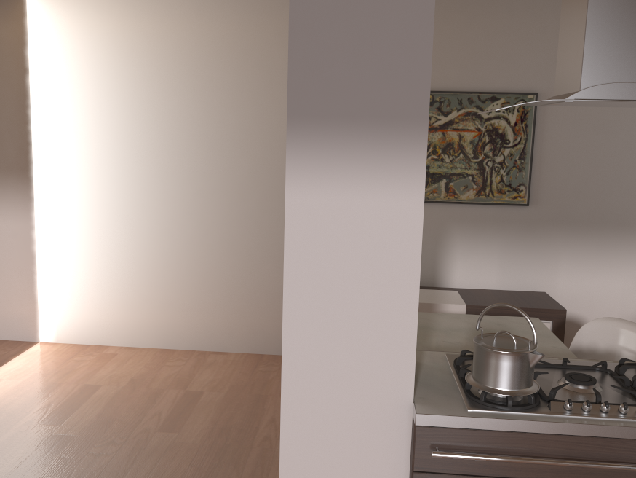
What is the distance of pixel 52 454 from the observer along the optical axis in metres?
3.37

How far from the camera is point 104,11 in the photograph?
471 cm

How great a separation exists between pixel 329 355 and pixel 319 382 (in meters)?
0.09

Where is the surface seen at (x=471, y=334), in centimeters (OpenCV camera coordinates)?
(75, 46, 316)

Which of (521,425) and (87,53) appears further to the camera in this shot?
(87,53)

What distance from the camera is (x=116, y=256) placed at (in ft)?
16.4

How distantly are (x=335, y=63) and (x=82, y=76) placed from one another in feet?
11.7

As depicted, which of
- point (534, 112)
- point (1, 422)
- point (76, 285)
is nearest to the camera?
point (1, 422)

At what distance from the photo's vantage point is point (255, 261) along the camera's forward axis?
4926 mm

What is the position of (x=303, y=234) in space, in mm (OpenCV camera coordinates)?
(-44, -14, 1888)

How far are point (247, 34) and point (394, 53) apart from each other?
10.2 ft

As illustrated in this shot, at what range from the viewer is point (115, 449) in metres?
3.45

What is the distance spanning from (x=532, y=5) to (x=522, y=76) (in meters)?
0.48

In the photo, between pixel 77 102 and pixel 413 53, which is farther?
pixel 77 102

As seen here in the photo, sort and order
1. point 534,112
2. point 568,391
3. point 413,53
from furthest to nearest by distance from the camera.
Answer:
point 534,112, point 568,391, point 413,53

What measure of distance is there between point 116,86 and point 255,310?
6.53ft

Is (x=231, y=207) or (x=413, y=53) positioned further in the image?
(x=231, y=207)

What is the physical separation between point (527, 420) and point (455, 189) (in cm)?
304

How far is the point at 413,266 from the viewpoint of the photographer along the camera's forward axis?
6.17ft

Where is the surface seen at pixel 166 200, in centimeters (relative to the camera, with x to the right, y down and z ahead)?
(-116, -29, 490)

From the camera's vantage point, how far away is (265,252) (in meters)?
4.91

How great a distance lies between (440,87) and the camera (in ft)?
15.2

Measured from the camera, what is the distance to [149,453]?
11.2 feet
